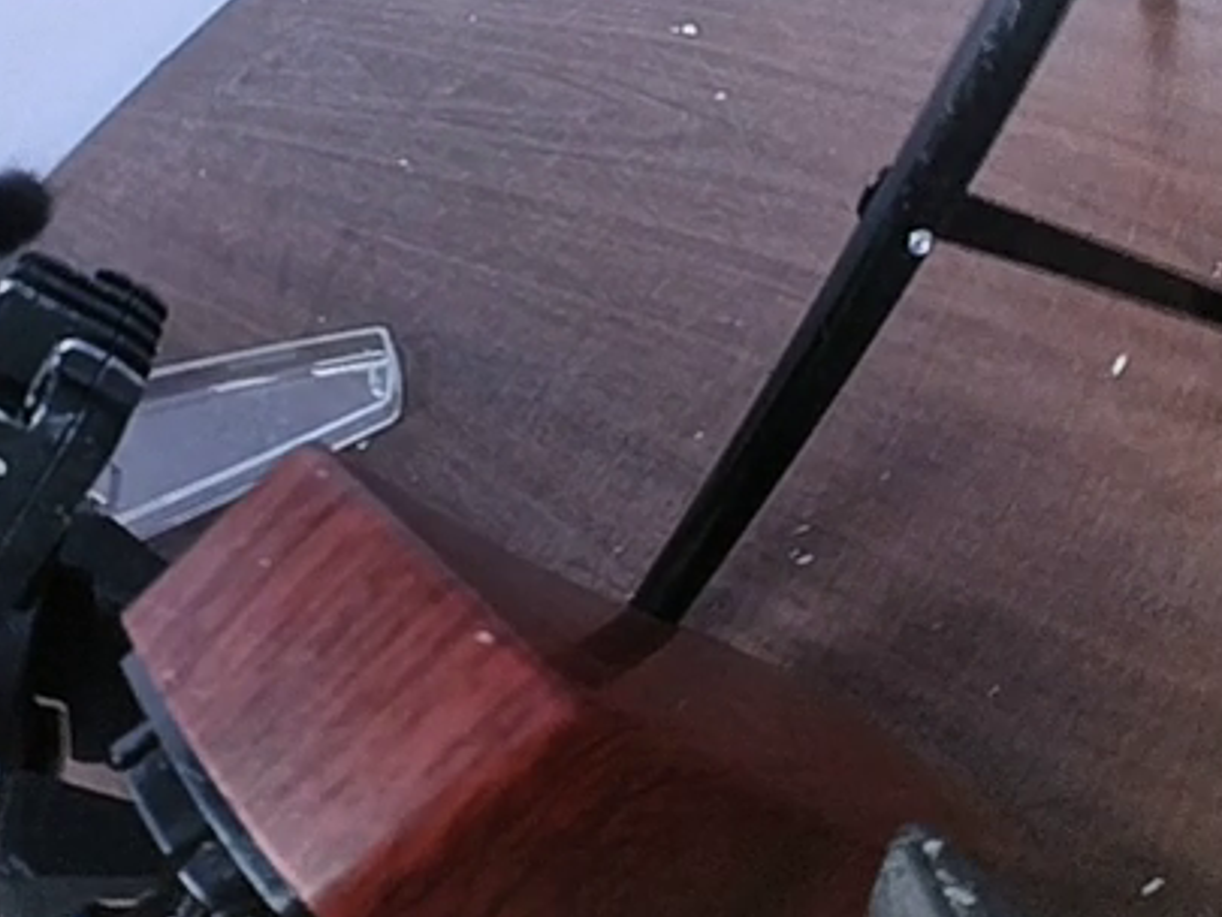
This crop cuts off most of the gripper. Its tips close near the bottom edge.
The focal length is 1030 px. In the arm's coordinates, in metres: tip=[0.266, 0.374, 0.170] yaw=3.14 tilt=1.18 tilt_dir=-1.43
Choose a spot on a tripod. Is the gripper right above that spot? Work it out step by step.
Tripod: at (921, 203)
Spot straight below the gripper: (568, 888)
Error right in the picture ≈ 0.057 m
Error up in the picture ≈ 0.102 m
Picture right, in the arm's axes = (cos(yaw), sin(yaw)) = (cos(3.14), sin(3.14)) = (-1.000, 0.002)
Picture up, in the arm's axes = (-sin(yaw), cos(yaw)) = (-0.002, -1.000)
Move = error right * picture right + error up * picture up = 0.057 * (-1.000, 0.002) + 0.102 * (-0.002, -1.000) = (-0.057, -0.102) m
Goal = tip + move = (0.266, 0.374) + (-0.057, -0.102) = (0.209, 0.272) m
Length of the move = sqrt((-0.057)^2 + (-0.102)^2) = 0.117 m
Lined up (within 0.02 m)? 0.117 >= 0.02, so no
